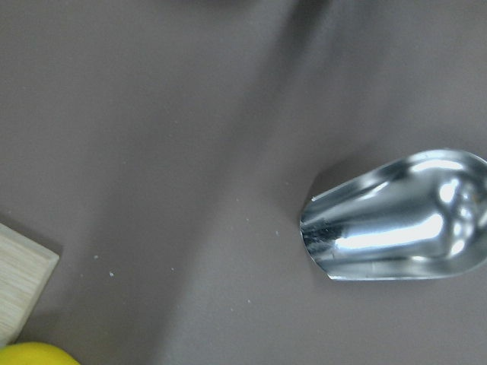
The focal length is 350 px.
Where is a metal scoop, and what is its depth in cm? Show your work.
Position in the image: (408, 220)
Opposite edges: (392, 162), (396, 279)
Size in pixels = sqrt((396 - 392)^2 + (279 - 162)^2) = 117 px
Real size: about 9.7 cm
Depth = focal length * real size / size in pixels = 350 * 9.7 / 117 = 29.0 cm
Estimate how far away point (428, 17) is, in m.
0.29
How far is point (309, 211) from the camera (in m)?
0.29
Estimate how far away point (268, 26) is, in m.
0.29
